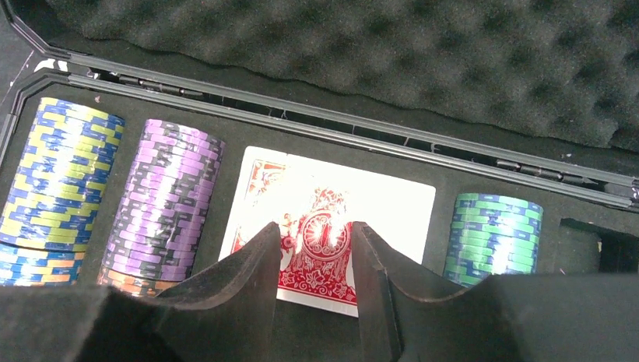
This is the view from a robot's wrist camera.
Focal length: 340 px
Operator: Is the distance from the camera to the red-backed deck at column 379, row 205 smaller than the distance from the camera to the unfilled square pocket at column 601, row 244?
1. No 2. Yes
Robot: 2
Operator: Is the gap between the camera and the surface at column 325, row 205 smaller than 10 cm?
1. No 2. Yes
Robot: 1
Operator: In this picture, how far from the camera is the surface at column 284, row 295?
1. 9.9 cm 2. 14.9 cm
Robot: 2
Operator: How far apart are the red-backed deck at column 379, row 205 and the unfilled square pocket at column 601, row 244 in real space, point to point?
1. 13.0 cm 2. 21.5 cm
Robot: 1
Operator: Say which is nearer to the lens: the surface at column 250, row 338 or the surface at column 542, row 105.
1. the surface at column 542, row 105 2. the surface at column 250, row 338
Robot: 2
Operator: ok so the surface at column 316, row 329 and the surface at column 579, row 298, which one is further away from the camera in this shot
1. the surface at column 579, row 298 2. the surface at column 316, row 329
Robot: 2
